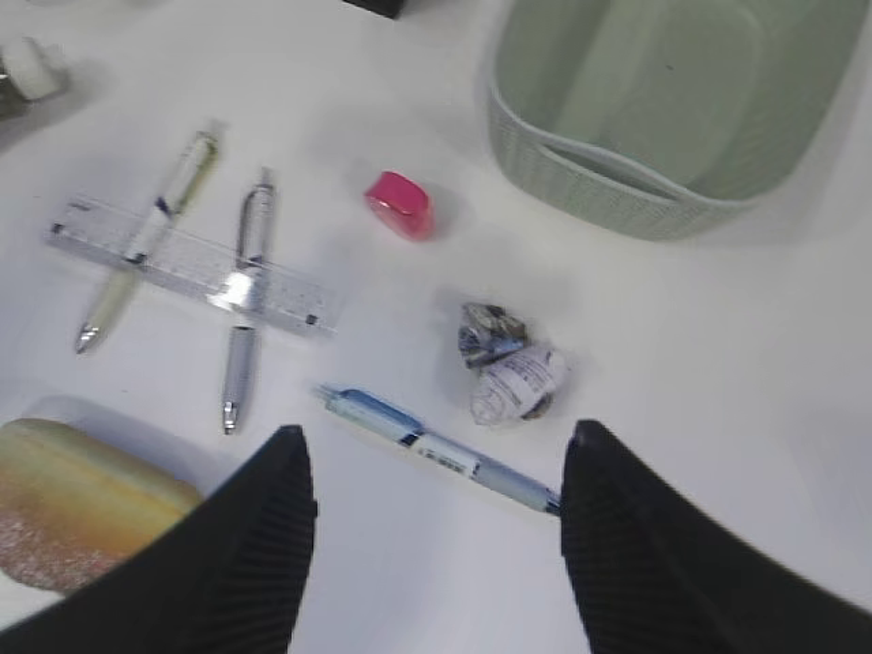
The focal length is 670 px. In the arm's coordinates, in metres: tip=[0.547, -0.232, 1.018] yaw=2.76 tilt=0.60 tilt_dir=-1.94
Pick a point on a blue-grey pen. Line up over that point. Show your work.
Blue-grey pen: at (436, 450)
Spot straight below the gripper: (428, 424)
Error right in the picture ~ 0.004 m
Error up in the picture ~ -0.012 m
Picture right, in the arm's axes = (cos(yaw), sin(yaw)) = (cos(2.76), sin(2.76)) = (-0.928, 0.372)
Picture up, in the arm's axes = (-sin(yaw), cos(yaw)) = (-0.372, -0.928)
Move = error right * picture right + error up * picture up = 0.004 * (-0.928, 0.372) + (-0.012) * (-0.372, -0.928) = (0.001, 0.013) m
Target = tip + move = (0.547, -0.232) + (0.001, 0.013) = (0.548, -0.219) m
Length of the move = sqrt(0.001**2 + 0.013**2) = 0.013 m
Lined up before the move (within 0.02 m)? 0.013 < 0.02, so yes
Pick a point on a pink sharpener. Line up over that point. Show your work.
Pink sharpener: at (398, 205)
Spot straight below the gripper: (428, 424)
Error right in the picture ~ -0.015 m
Error up in the picture ~ 0.113 m
Picture right, in the arm's axes = (cos(yaw), sin(yaw)) = (cos(2.76), sin(2.76)) = (-0.928, 0.372)
Picture up, in the arm's axes = (-sin(yaw), cos(yaw)) = (-0.372, -0.928)
Move = error right * picture right + error up * picture up = -0.015 * (-0.928, 0.372) + 0.113 * (-0.372, -0.928) = (-0.028, -0.110) m
Target = tip + move = (0.547, -0.232) + (-0.028, -0.110) = (0.519, -0.342) m
Length of the move = sqrt((-0.028)**2 + (-0.110)**2) = 0.114 m
Lined up before the move (within 0.02 m)? 0.114 >= 0.02, so no
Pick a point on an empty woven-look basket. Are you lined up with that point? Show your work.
Empty woven-look basket: at (613, 177)
Spot straight below the gripper: (428, 424)
Error right in the picture ~ 0.085 m
Error up in the picture ~ 0.111 m
Picture right, in the arm's axes = (cos(yaw), sin(yaw)) = (cos(2.76), sin(2.76)) = (-0.928, 0.372)
Picture up, in the arm's axes = (-sin(yaw), cos(yaw)) = (-0.372, -0.928)
Move = error right * picture right + error up * picture up = 0.085 * (-0.928, 0.372) + 0.111 * (-0.372, -0.928) = (-0.120, -0.071) m
Target = tip + move = (0.547, -0.232) + (-0.120, -0.071) = (0.427, -0.303) m
Length of the move = sqrt((-0.120)**2 + (-0.071)**2) = 0.139 m
Lined up (within 0.02 m)? 0.139 >= 0.02, so no
